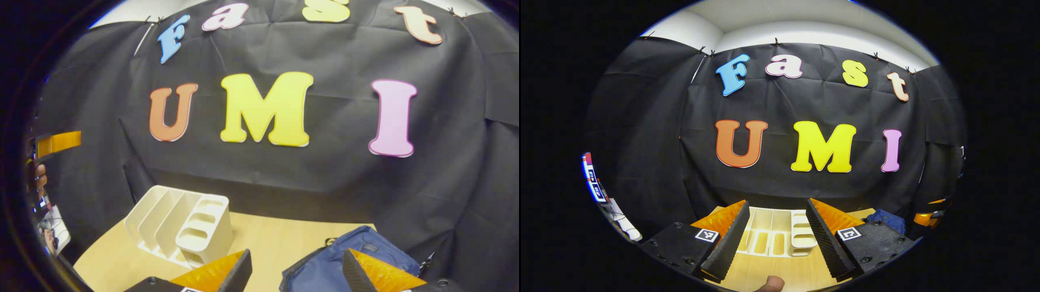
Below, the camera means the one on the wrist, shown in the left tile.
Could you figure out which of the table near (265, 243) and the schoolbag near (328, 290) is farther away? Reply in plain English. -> The table is farther.
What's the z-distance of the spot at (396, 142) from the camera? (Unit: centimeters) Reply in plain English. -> 52.3 centimetres, roughly.
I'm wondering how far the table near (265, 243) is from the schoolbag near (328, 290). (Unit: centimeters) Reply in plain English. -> The distance is about 30.9 centimetres.
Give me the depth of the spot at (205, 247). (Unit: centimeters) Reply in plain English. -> Close to 40.2 centimetres.
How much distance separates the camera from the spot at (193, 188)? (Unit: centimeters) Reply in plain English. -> 84.6 centimetres, roughly.
